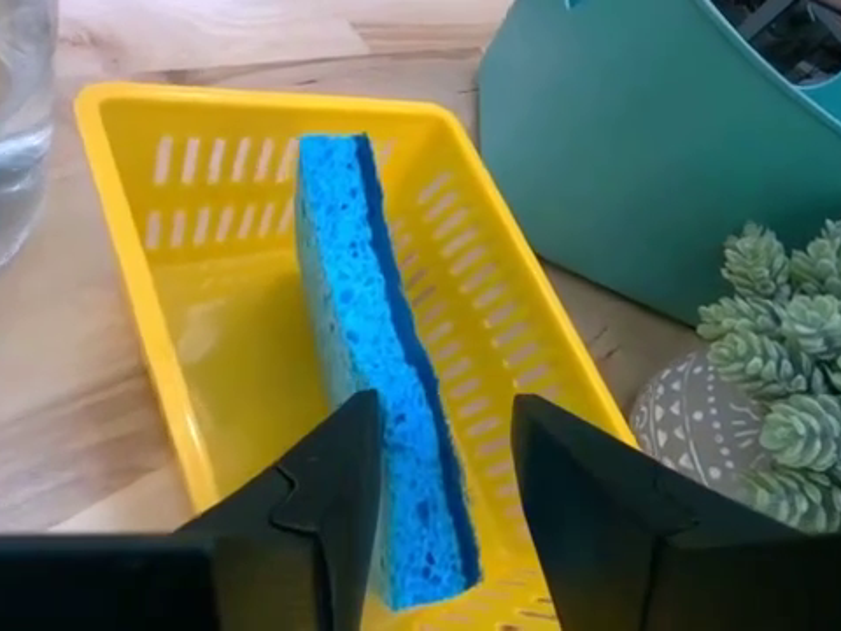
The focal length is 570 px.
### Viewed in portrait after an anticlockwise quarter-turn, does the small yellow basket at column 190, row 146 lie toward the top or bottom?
bottom

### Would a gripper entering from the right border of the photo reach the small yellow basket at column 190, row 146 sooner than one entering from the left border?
no

